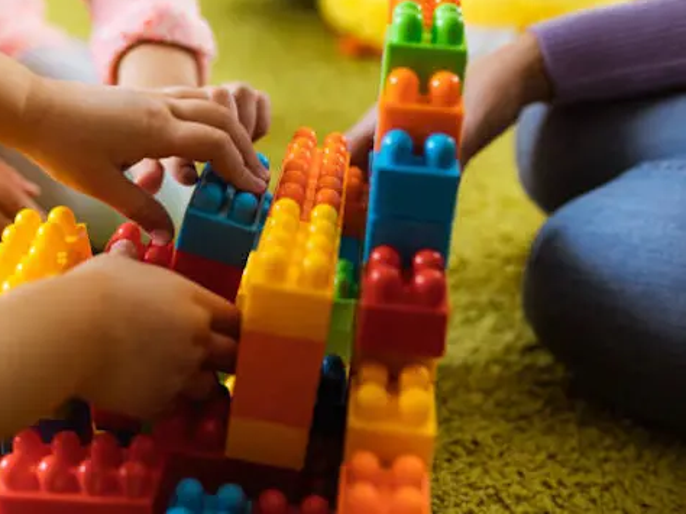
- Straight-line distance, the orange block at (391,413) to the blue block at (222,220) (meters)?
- 0.169 meters
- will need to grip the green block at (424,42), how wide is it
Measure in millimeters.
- 54 millimeters
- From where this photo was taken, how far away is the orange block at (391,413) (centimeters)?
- 91.4 centimeters
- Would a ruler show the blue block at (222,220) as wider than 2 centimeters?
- Yes
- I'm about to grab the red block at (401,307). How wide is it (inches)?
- 2.1 inches
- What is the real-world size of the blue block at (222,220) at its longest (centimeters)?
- 7.4 centimeters
